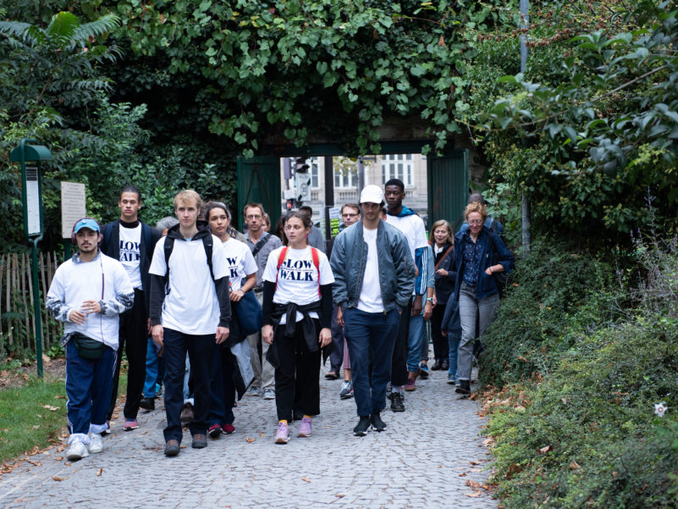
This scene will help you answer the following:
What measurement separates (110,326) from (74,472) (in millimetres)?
1255

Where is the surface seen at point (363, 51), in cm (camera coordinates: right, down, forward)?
(44, -362, 1448)

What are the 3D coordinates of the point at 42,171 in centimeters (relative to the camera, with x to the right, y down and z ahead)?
(-464, -130, 1275)

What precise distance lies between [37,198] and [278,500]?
6.19 m

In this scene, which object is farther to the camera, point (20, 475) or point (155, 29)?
point (155, 29)

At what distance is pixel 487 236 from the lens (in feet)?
30.1

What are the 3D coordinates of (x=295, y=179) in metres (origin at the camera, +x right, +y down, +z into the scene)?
(-1.44, -2.50, 27.03)

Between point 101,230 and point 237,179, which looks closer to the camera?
point 101,230

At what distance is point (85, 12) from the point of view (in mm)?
14390

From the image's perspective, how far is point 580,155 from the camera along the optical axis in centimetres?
918

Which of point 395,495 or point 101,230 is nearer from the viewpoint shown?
point 395,495

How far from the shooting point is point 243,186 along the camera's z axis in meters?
14.7

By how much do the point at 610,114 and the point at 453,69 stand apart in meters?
6.77

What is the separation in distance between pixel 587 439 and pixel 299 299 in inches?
114

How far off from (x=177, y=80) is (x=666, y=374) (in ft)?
37.2

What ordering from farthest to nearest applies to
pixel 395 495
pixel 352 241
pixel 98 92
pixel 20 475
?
pixel 98 92 > pixel 352 241 > pixel 20 475 > pixel 395 495

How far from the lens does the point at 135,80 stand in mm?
14881

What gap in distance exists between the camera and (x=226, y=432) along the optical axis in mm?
7459

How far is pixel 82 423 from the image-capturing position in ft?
22.0

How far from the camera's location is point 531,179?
30.3 ft

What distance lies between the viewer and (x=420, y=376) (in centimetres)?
1029

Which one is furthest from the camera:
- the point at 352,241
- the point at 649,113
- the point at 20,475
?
the point at 352,241

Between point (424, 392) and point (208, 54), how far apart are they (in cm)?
792
